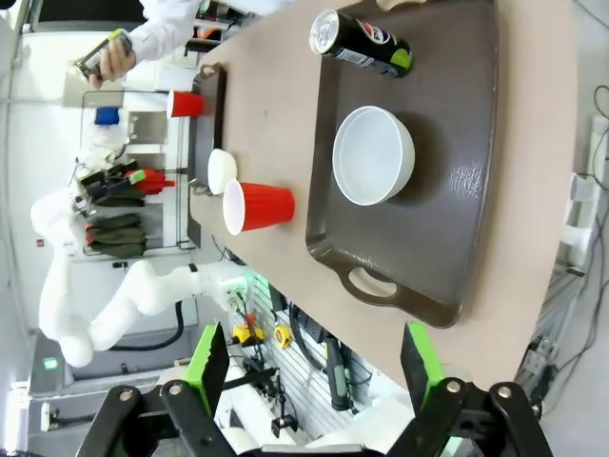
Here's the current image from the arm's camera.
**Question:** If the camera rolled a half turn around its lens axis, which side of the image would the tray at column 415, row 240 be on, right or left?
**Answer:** Left

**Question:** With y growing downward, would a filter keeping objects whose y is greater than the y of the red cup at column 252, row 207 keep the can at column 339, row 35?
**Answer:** No

